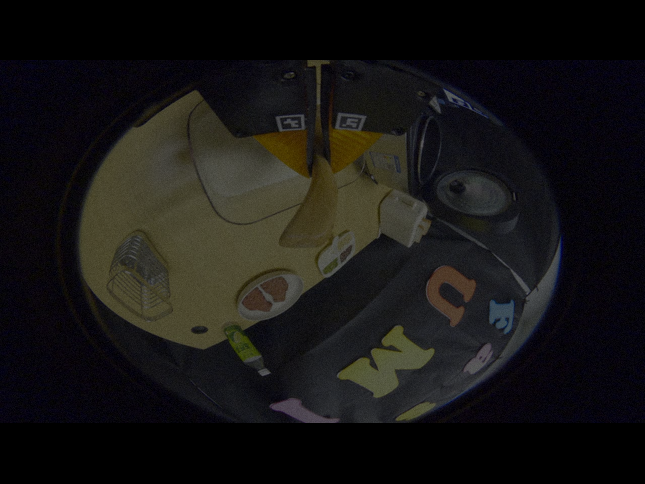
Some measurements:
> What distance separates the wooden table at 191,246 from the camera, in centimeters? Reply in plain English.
Depth: 20.6 cm.
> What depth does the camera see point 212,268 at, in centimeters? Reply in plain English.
The depth is 25.8 cm.
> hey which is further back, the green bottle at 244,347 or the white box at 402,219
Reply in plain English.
That would be the white box.
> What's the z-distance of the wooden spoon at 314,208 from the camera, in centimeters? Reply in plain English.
The wooden spoon at 314,208 sits about 9.8 cm away.
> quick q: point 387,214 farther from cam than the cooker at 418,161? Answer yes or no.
yes
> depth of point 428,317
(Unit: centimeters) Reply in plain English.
Maybe 50.9 cm.
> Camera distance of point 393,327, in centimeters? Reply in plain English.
About 52.0 cm from the camera.
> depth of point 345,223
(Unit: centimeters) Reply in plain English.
Looks like 49.0 cm.
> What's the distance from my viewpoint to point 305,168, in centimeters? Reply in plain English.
I'd estimate 12.5 cm.
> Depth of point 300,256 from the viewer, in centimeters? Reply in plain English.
Close to 42.9 cm.
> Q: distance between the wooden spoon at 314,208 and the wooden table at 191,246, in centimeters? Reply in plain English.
Estimated: 24.1 cm.
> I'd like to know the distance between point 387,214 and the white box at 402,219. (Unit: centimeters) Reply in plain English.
6.4 cm or so.
